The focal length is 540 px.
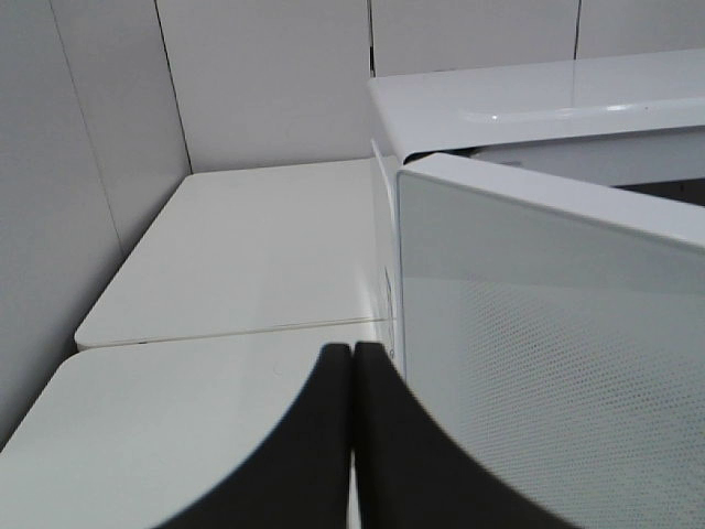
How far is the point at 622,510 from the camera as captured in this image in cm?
22.5

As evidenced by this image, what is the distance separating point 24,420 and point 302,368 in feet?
0.80

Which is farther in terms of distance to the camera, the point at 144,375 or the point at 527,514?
the point at 144,375

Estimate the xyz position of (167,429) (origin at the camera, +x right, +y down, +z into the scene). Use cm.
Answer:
(-15.0, 15.5, 45.1)

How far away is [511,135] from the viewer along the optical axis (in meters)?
0.30

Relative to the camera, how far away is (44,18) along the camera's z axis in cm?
60.6

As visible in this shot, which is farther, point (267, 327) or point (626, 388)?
point (267, 327)

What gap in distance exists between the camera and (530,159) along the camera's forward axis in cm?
30.0

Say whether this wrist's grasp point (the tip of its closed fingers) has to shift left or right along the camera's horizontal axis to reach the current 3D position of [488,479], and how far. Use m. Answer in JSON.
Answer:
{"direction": "right", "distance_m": 0.018}

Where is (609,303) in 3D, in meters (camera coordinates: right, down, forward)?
(0.094, 0.023, 0.198)

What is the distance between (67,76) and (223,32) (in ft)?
1.17

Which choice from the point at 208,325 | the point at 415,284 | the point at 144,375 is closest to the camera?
the point at 415,284

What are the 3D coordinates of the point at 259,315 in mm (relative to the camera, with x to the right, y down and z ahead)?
(-100, 82, 597)

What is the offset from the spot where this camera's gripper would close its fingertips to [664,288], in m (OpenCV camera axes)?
(0.104, -0.016, 0.061)

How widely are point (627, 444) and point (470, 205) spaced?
111 millimetres

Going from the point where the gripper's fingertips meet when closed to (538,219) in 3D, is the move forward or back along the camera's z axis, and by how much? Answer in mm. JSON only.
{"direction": "forward", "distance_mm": 90}

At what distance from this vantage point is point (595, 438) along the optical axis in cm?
22.3

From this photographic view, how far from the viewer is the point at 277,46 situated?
0.95 metres

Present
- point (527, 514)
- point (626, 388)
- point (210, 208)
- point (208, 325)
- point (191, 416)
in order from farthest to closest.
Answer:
point (210, 208) → point (208, 325) → point (191, 416) → point (626, 388) → point (527, 514)

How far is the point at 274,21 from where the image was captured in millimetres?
933

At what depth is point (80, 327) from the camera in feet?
1.98

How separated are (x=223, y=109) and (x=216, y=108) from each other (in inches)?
0.47

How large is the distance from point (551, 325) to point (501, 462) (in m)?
0.09

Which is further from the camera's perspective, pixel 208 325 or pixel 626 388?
pixel 208 325

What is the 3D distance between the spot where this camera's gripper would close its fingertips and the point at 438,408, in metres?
0.19

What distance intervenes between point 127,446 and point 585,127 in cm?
40.5

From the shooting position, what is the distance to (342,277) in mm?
657
